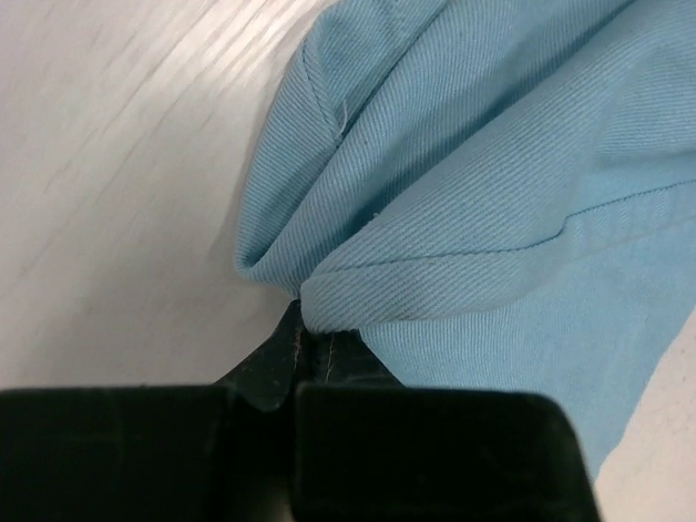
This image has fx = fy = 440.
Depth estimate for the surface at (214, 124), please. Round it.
5 inches
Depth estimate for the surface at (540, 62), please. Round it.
6 inches
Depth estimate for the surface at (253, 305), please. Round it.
6 inches
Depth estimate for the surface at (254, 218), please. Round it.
5 inches
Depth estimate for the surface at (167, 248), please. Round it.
5 inches
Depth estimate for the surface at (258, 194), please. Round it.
5 inches
